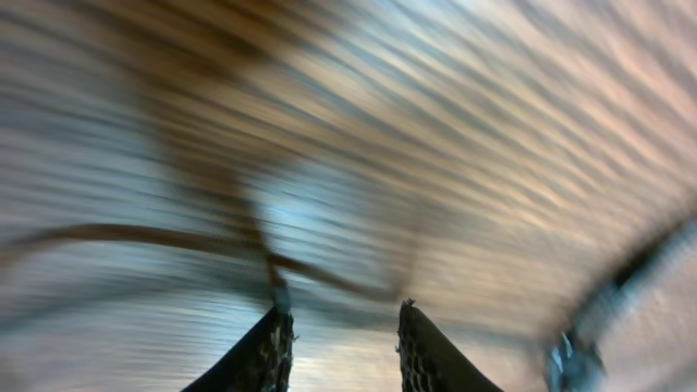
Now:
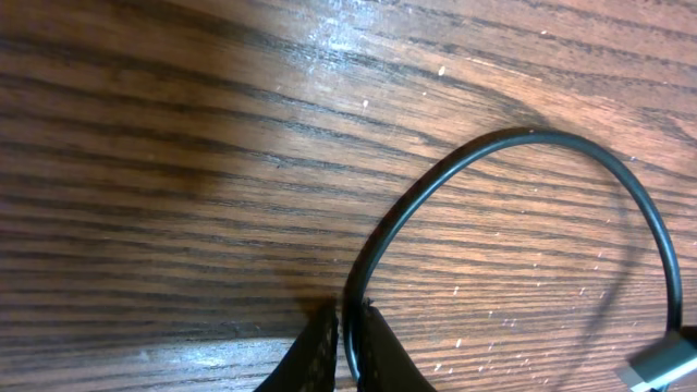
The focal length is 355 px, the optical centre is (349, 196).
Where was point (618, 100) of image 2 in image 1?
out of view
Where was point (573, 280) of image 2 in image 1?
out of view
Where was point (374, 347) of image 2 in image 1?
on the gripper
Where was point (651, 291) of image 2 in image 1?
out of view
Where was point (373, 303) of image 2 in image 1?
on the gripper
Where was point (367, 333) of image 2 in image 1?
on the gripper
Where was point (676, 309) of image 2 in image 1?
out of view
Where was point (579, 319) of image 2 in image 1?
out of view
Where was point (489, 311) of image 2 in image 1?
out of view
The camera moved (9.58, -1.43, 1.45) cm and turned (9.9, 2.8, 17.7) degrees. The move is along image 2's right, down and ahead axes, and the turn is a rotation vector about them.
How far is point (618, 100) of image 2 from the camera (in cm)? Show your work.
In image 1: out of view, so can't triangulate
Depth by eye ≈ 10.2 cm
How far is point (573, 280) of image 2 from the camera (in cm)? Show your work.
In image 1: out of view, so can't triangulate
Depth by eye ≈ 12.7 cm
